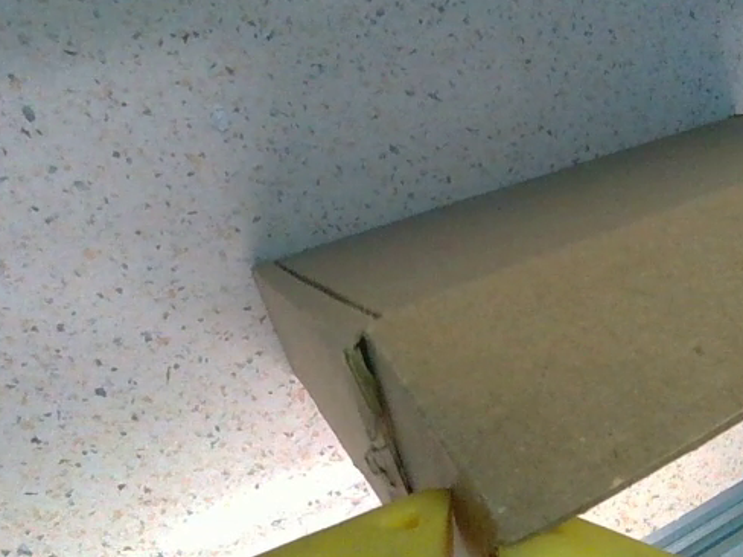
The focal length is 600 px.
**For the cardboard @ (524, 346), what's the left/right correction for the gripper? Reply in plain English.**
Roughly 1.0 centimeters to the right for the cardboard.

**Distance the end effector must still advance to draw level with the cardboard? Reply in plain English.**
2.8 centimeters forward.

**Which one, up or down in the camera frame, makes the tool point straight at the cardboard? Reply in plain English.**
Looks like up.

